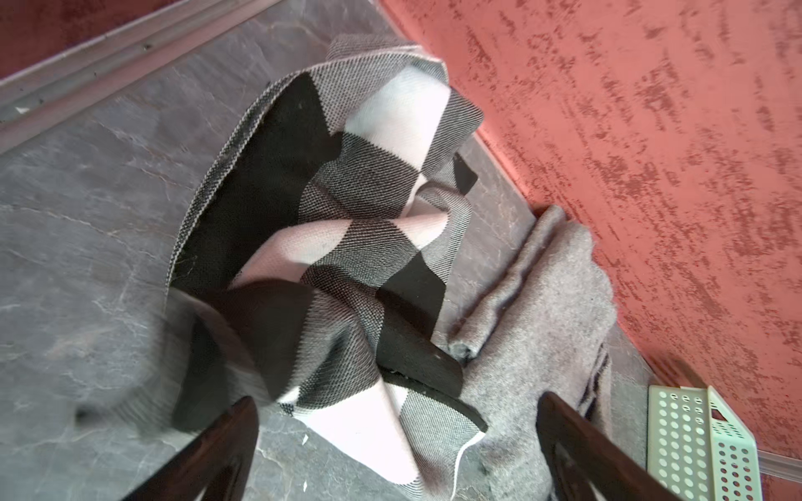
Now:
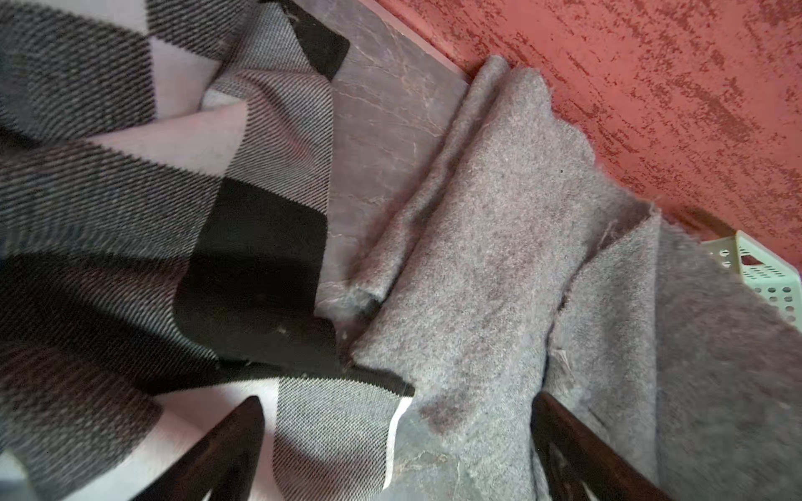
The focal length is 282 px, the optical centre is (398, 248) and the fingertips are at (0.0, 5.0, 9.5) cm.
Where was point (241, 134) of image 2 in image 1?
[441, 231]
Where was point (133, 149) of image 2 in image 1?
[406, 231]
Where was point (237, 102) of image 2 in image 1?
[438, 210]
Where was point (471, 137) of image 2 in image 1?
[537, 258]
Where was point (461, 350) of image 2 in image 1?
[519, 410]
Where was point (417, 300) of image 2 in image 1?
[501, 364]
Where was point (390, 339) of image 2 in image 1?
[480, 386]
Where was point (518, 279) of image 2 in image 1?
[560, 372]
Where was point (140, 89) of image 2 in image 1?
[406, 196]
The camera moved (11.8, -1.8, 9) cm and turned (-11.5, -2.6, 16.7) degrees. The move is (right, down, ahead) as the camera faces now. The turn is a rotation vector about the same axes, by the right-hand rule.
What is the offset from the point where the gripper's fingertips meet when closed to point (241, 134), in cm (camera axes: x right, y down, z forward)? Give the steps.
Match in image 1: (441, 231)
Lens distortion: small
With the camera's turn undone = (441, 231) rotated by (11.5, 2.6, -16.7) degrees = (440, 159)
Parallax in x = 440 − 241 = 199 px
Pixels from centre = 440 − 398 = 42 px
Depth = (focal length × move right − pixels from centre × move ahead) ÷ parallax = (282 × 11.8 − 42 × 9) ÷ 199 = (3327.6 − 378) ÷ 199 = 2949.6 ÷ 199 = 14.8 cm
Right of the camera ≈ -8.2 cm
Down from the camera ≈ -5.6 cm
Offset = (right, down, depth) − fingertips = (-8.2, -5.6, 14.8) − (0.0, 5.0, 9.5) = (-8.2, -10.6, 5.3) cm
Would the fingertips close on that exact spot? no
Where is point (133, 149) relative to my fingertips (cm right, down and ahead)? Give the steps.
Match in image 1: (406, 231)
Lens distortion: small
With the camera's turn undone = (406, 231) rotated by (11.5, 2.6, -16.7) degrees = (405, 170)
Parallax in x = 405 − 133 = 272 px
Pixels from centre = 405 − 398 = 7 px
Depth = (focal length × move right − pixels from centre × move ahead) ÷ parallax = (282 × 11.8 − 7 × 9) ÷ 272 = (3327.6 − 63) ÷ 272 = 3264.6 ÷ 272 = 12.0 cm
Right of the camera ≈ -11.3 cm
Down from the camera ≈ -4.0 cm
Offset = (right, down, depth) − fingertips = (-11.3, -4.0, 12.0) − (0.0, 5.0, 9.5) = (-11.3, -9.0, 2.5) cm
Would the fingertips close on that exact spot? no
